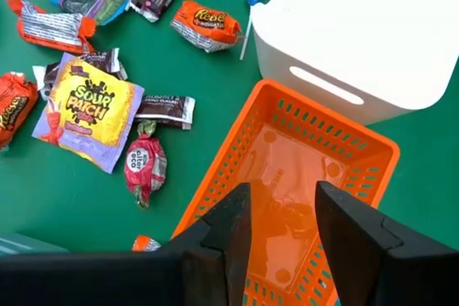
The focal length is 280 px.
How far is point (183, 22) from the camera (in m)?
0.25
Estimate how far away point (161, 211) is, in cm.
23.8
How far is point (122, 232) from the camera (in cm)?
23.5
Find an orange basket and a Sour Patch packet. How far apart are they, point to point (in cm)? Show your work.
Orange basket: at (294, 144), depth ≈ 24.9 cm
Sour Patch packet: at (84, 122), depth ≈ 23.4 cm
Offset across the image ≈ 18.1 cm
Depth offset = 24.9 - 23.4 = 1.5 cm
Total distance = √(offset across the image² + depth offset²) = √(18.1² + 1.5²) = 18.2 cm
